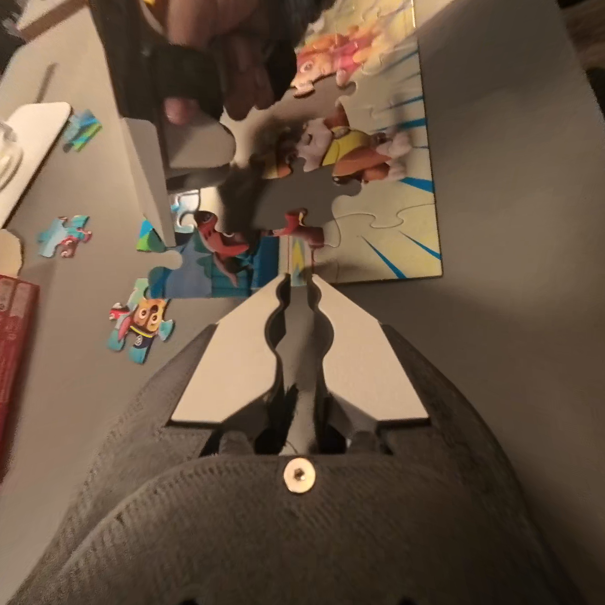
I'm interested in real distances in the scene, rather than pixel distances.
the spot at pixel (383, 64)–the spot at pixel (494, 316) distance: 19.8 cm
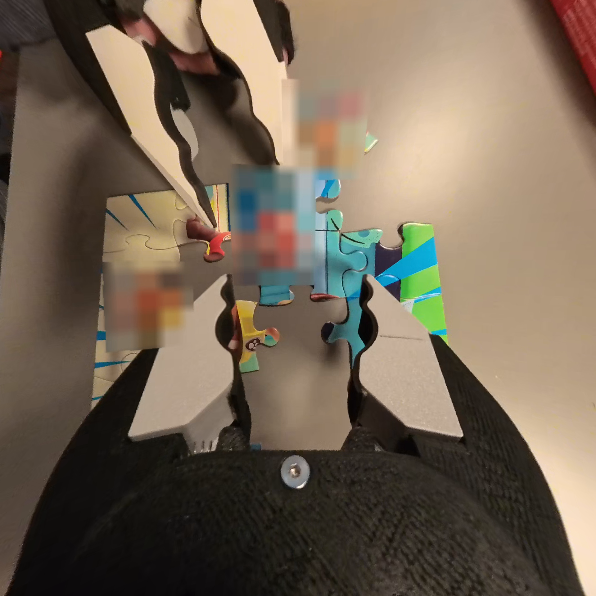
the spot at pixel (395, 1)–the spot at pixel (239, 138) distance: 15.8 cm
